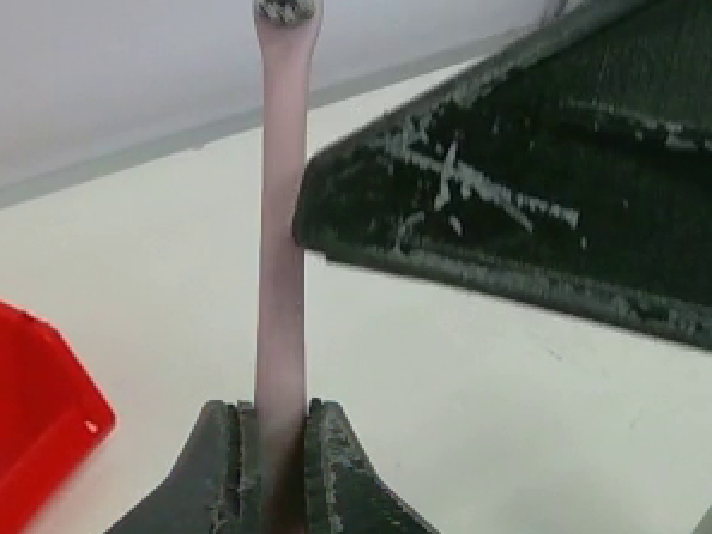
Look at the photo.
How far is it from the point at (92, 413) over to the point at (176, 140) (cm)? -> That's roughly 30.0 centimeters.
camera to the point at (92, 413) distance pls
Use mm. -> I'd estimate 491 millimeters.
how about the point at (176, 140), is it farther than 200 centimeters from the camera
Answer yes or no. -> No.
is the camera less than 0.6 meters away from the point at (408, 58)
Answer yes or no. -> No.
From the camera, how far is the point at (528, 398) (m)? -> The point at (528, 398) sits about 0.615 meters away.
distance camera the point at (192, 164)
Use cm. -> Depth: 70.7 centimeters.
